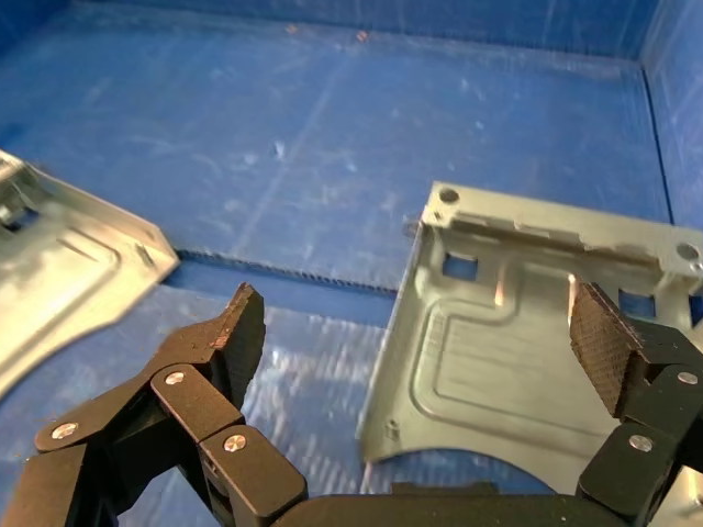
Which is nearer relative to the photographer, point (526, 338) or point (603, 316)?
point (603, 316)

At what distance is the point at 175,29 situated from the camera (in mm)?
392

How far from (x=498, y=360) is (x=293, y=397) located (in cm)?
8.3

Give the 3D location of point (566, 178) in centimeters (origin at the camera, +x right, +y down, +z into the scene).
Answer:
(12.1, -4.8, 26.2)

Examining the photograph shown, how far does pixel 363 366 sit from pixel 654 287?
0.134m

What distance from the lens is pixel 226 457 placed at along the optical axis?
0.079m

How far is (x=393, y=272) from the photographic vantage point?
224 mm

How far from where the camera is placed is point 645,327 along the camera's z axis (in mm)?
116

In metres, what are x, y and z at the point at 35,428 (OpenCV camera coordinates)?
(-0.117, 0.062, 0.185)

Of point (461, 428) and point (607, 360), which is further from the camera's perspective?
point (461, 428)

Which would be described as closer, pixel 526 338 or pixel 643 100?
pixel 526 338

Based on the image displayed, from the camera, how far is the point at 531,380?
185 mm

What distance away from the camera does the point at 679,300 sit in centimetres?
19.9

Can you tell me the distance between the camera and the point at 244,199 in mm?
261

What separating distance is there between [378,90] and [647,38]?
196mm

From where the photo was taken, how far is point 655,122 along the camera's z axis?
29.3 centimetres

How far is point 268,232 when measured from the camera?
0.245 meters

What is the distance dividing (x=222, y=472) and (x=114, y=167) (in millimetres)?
254

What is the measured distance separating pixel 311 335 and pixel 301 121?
157mm

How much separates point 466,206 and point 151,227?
0.474 ft

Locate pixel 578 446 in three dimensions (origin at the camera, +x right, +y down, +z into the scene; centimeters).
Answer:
(8.3, 6.7, 16.8)

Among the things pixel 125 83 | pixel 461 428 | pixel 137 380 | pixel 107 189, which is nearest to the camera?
pixel 137 380

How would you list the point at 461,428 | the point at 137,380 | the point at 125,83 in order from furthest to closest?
the point at 125,83, the point at 461,428, the point at 137,380
